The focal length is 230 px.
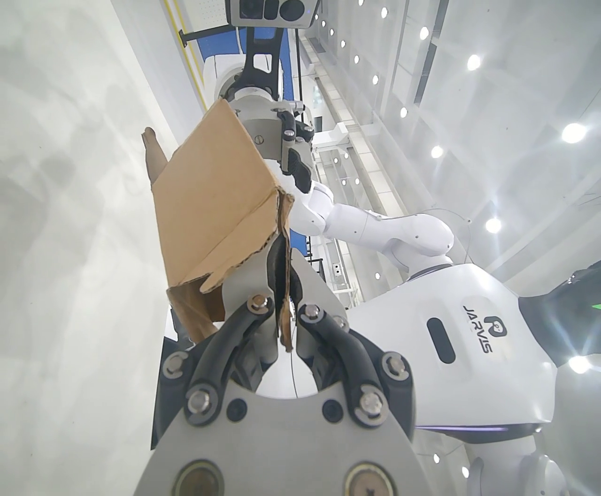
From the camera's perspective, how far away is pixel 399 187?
17.641ft

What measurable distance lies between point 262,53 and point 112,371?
38.1cm

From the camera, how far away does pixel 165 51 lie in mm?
1883

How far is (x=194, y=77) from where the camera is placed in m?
2.414

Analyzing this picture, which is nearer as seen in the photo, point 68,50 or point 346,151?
point 68,50

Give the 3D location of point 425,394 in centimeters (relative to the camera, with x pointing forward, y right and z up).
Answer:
(33.6, 21.6, -22.2)

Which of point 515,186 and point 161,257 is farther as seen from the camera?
point 515,186

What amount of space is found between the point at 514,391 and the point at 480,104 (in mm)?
4764

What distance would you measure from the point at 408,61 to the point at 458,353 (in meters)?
6.040

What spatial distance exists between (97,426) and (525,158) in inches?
185.88

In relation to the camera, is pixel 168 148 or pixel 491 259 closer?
pixel 168 148

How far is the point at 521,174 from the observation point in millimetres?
3009

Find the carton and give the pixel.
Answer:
(211,197)

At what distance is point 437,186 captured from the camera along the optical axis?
14.709 feet

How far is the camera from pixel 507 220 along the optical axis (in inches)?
132.05

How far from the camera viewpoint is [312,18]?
158 millimetres

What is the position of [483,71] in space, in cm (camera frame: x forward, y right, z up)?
(307.9, 297.5, 274.4)

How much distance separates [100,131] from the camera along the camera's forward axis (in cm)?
27.8
